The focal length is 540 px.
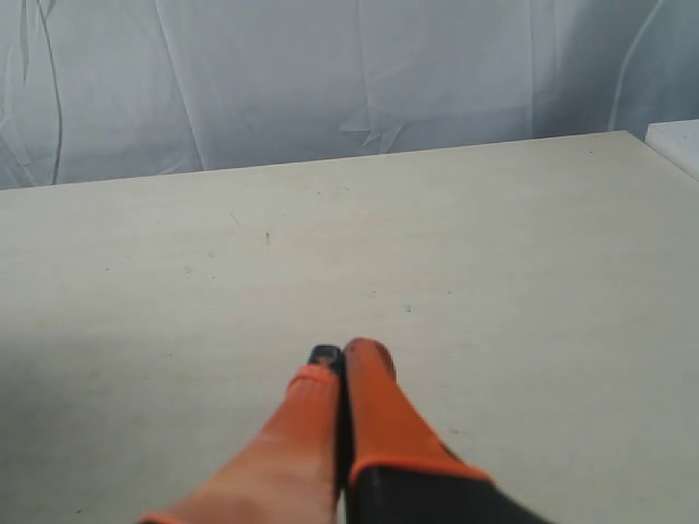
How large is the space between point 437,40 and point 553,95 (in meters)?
0.18

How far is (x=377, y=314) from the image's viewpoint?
16.71 inches

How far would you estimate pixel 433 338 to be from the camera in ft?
1.30

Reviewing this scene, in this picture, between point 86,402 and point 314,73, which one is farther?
point 314,73

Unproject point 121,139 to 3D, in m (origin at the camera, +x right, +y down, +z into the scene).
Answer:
(-0.323, -0.143, 0.776)

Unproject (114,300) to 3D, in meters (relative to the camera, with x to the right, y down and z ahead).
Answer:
(-0.204, 0.054, 0.474)

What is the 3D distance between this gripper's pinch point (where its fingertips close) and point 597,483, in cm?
23.8

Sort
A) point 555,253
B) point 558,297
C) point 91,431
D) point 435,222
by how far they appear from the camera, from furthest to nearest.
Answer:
point 435,222, point 555,253, point 558,297, point 91,431

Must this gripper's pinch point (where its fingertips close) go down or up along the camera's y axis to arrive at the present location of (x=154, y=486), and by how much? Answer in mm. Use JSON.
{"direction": "down", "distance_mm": 111}

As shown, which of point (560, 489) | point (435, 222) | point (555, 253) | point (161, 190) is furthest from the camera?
point (161, 190)

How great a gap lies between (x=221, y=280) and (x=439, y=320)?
20.1 cm

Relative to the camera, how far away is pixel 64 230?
596 millimetres

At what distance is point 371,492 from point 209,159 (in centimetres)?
76.7

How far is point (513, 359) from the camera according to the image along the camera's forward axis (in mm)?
372

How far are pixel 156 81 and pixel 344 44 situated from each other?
10.13 inches

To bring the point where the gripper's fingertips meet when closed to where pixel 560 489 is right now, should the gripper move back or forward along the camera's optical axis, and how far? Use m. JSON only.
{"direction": "forward", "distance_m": 0.169}

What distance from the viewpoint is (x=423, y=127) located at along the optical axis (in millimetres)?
755

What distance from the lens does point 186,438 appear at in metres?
0.34

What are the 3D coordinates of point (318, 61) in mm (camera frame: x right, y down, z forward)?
(-39, -233, 707)

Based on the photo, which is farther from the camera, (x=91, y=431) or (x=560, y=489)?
(x=91, y=431)

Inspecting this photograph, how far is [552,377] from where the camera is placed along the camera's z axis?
35.5cm

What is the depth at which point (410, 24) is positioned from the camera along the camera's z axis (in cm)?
68.0

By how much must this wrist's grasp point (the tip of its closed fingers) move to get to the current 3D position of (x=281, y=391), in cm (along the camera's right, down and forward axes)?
(-4.5, 7.1, 24.6)

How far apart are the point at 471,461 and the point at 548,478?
0.136 feet

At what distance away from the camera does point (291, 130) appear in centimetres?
76.0

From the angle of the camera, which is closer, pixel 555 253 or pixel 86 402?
pixel 86 402
